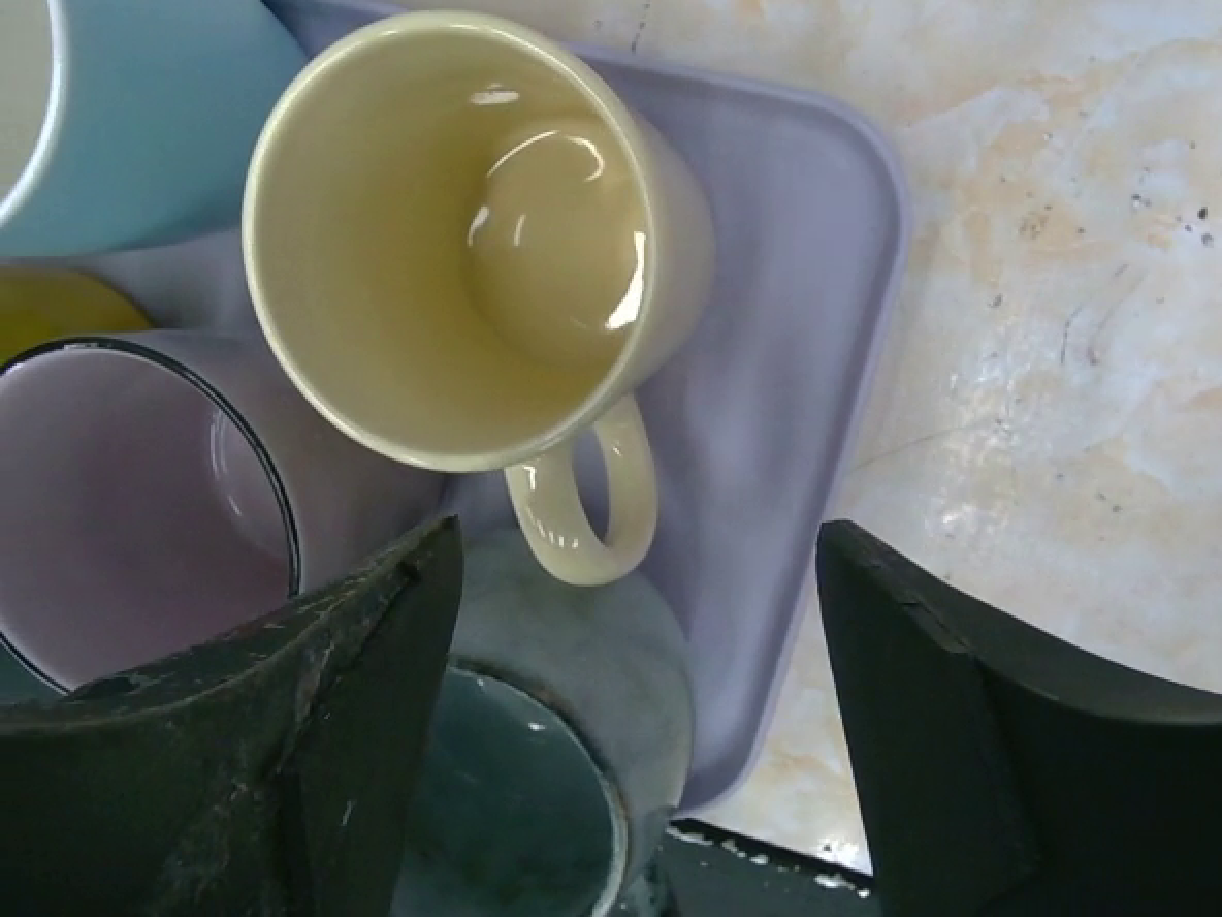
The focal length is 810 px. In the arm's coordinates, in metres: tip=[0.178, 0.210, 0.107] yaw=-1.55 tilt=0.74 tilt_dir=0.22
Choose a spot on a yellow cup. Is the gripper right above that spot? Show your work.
Yellow cup: at (48, 306)
Going straight down, the gripper lands at: (700, 450)
Gap right in the picture ≈ -0.189 m
Gap up in the picture ≈ 0.042 m
Picture right, in the arm's axes = (cos(yaw), sin(yaw)) = (cos(-1.55), sin(-1.55)) = (0.021, -1.000)
Picture up, in the arm's axes = (-sin(yaw), cos(yaw)) = (1.000, 0.021)
Move = gap right × picture right + gap up × picture up = -0.189 × (0.021, -1.000) + 0.042 × (1.000, 0.021) = (0.038, 0.190) m
Goal = tip + move = (0.178, 0.210) + (0.038, 0.190) = (0.216, 0.400) m
Distance to move = √(0.038² + 0.190²) = 0.194 m
Lined up (within 0.02 m)? 0.194 ≥ 0.02, so no
